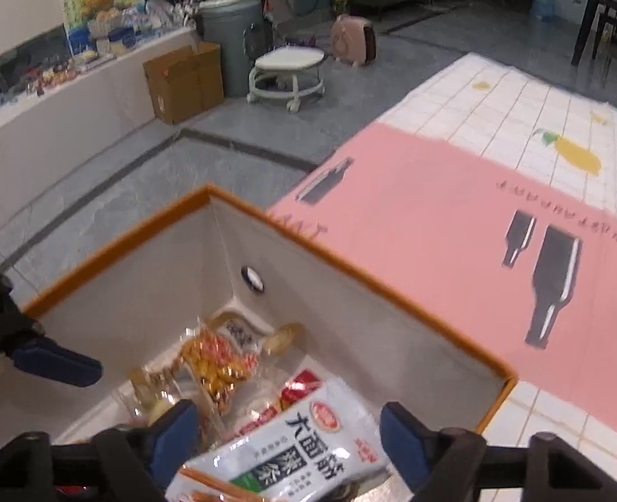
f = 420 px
Q1. How far from the camera would you say point (366, 31) is (m)? Return JSON.
A1. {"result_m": 1.73}

Q2. Guess how far the grey bin is from the lens. [m] Return JSON.
A2. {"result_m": 1.43}

Q3. Locate a cardboard box with one point. Return JSON.
A3. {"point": [184, 80]}

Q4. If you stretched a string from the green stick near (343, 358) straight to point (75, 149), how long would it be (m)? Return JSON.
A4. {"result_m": null}

